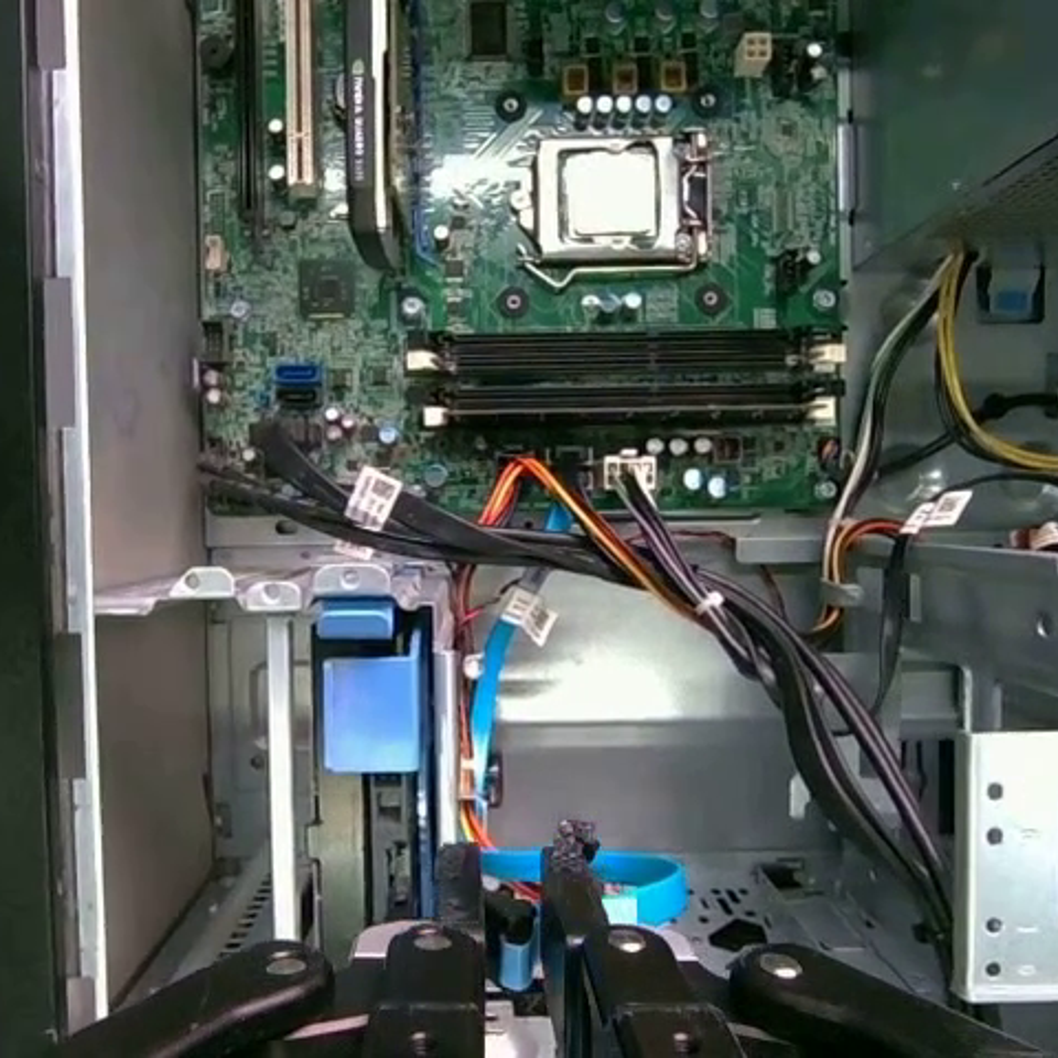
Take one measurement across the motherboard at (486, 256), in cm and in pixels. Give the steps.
Physical size ≈ 24.3 cm
Opposite edges: (203, 256), (838, 256)
Apparent size = 838 − 203 = 635 px
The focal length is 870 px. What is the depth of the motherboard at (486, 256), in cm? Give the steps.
Depth = focal length × physical size / apparent size = 870 × 24.3 / 635 = 33.3 cm
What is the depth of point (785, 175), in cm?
33.1
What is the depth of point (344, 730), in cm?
19.8
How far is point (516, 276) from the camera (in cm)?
33.4
